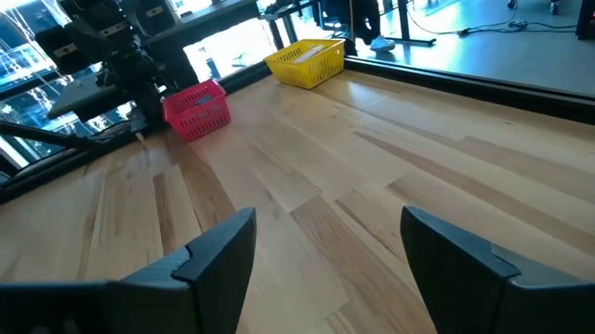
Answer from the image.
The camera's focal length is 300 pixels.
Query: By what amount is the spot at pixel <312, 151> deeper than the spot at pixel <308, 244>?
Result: Roughly 4.8 in
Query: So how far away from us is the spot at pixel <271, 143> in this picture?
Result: Roughly 17.5 in
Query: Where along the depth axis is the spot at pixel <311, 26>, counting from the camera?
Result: Roughly 130.5 in
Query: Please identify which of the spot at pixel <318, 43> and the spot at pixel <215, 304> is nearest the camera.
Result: The spot at pixel <215, 304>
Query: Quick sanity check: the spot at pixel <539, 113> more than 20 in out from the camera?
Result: Nope
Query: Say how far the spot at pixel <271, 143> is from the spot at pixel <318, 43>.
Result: Roughly 12.5 in
